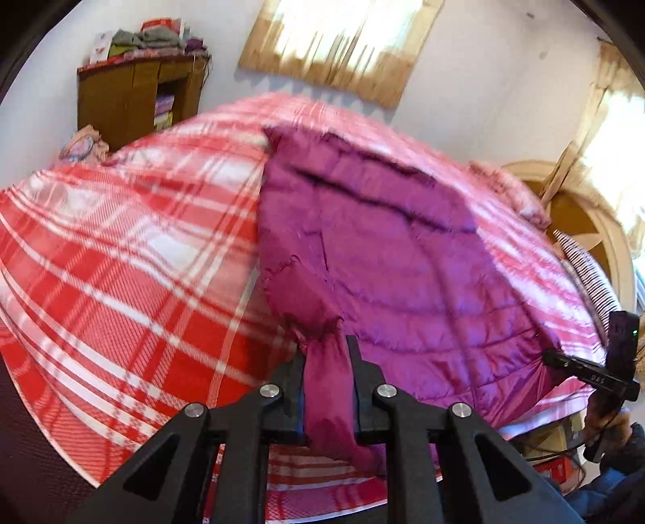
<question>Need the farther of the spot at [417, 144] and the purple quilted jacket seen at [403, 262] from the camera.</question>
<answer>spot at [417, 144]</answer>
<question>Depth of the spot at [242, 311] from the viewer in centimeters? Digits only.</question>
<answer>19.4</answer>
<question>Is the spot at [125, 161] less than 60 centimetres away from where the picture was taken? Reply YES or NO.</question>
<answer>YES</answer>
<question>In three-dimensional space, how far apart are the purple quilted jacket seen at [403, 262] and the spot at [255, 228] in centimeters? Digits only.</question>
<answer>19.0</answer>
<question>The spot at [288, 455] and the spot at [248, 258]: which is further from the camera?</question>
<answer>spot at [248, 258]</answer>
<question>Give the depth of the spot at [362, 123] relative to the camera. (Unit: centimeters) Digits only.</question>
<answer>112.5</answer>
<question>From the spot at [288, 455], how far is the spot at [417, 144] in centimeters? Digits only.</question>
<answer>157.2</answer>
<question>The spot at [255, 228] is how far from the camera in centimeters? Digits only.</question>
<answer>26.8</answer>
